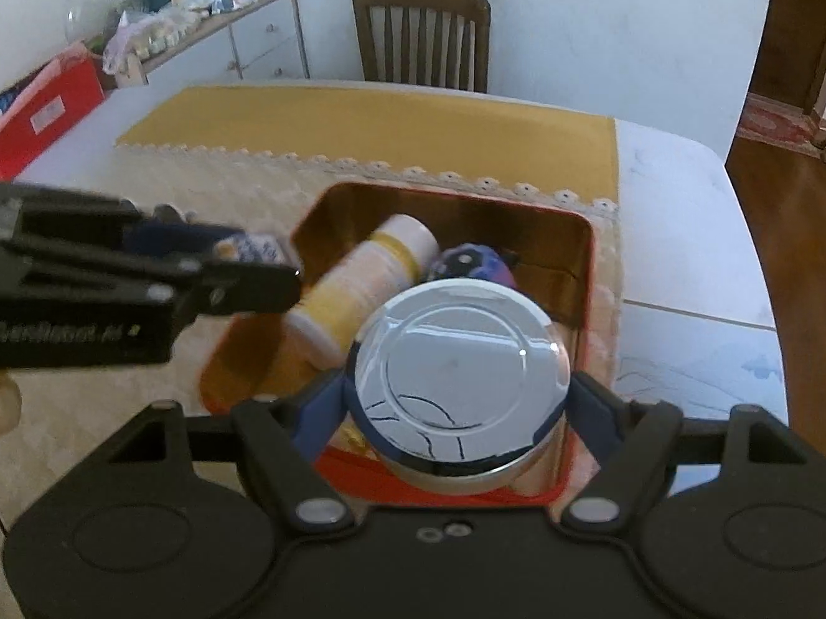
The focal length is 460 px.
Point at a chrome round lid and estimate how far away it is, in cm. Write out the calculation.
Pixel: (460, 379)
Edge pixels: (357, 354), (564, 401)
Size in the image = √((564 - 357)² + (401 - 354)²) = 212 px
Physical size ≈ 6.1 cm
Distance = focal length · physical size / size in the image = 460 · 6.1 / 212 = 13.2 cm
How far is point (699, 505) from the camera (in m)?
0.053
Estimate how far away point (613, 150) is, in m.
0.446
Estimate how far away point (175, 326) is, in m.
0.097
